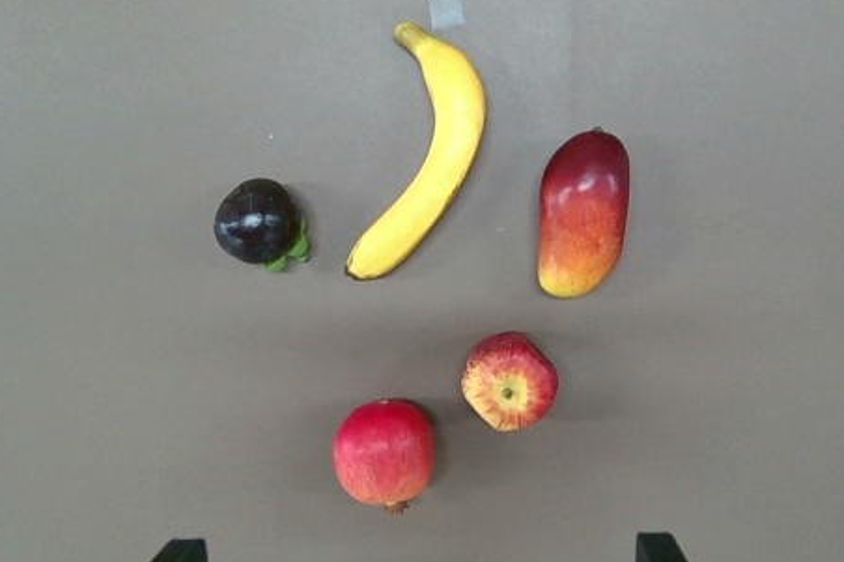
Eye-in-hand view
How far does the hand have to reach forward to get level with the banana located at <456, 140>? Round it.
around 36 cm
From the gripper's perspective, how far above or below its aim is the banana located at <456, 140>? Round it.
up: 13 cm
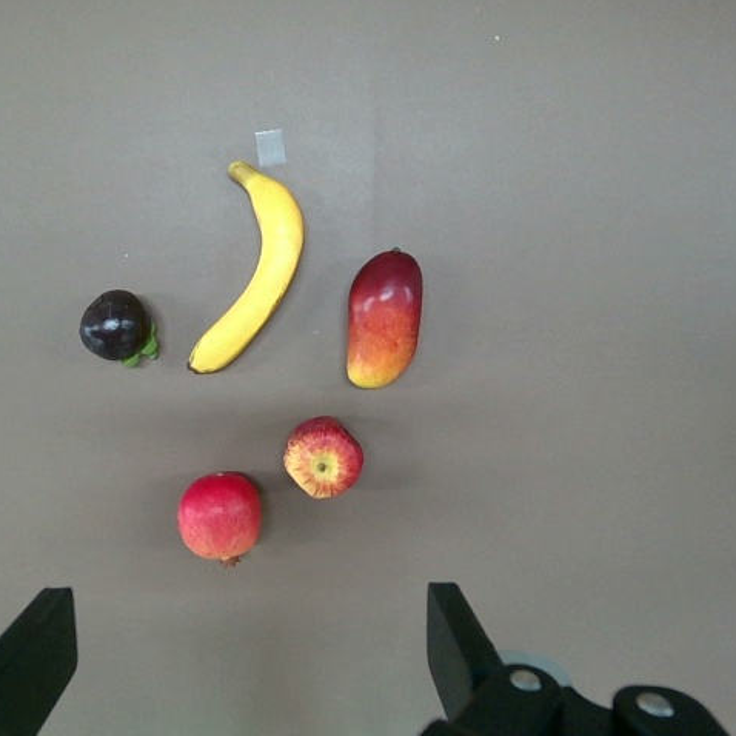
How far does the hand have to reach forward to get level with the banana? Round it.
around 36 cm
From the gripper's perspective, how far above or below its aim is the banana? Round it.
up: 13 cm
